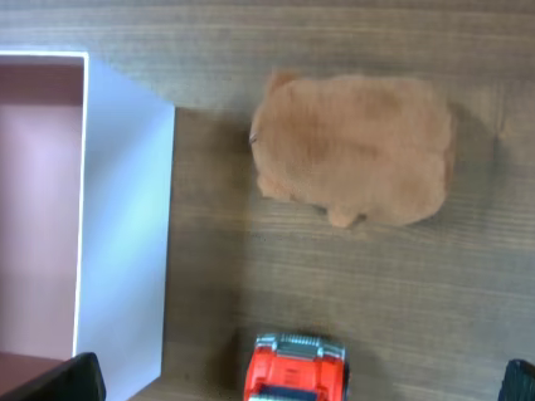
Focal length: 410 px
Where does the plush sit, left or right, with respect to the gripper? Right.
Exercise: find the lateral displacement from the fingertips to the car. Left by 0.3 inches.
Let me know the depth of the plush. 7.2 inches.
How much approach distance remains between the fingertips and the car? 3.7 inches.
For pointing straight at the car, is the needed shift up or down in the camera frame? Down.
